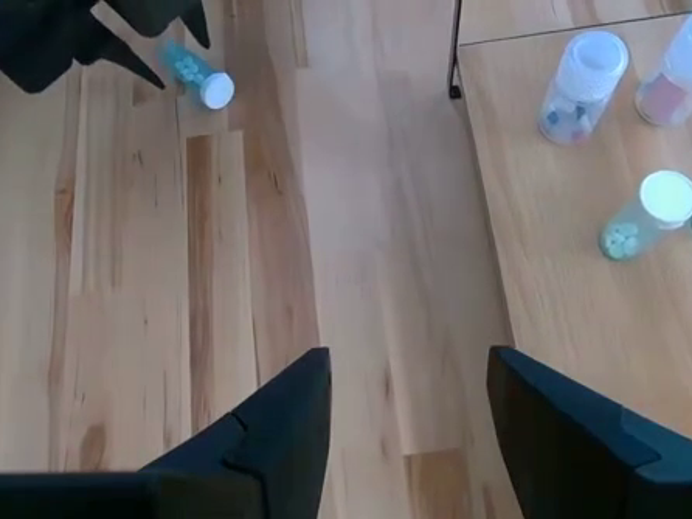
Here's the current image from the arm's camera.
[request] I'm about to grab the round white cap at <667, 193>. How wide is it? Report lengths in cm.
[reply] 2.6 cm
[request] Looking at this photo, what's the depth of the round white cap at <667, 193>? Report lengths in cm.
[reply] 23.1 cm
